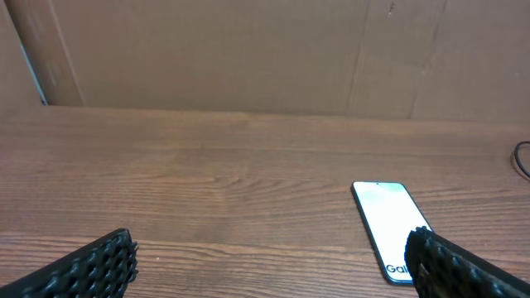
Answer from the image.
**Question:** Give the straight-line distance between the phone and the tool tip.
**Answer:** 29.0 centimeters

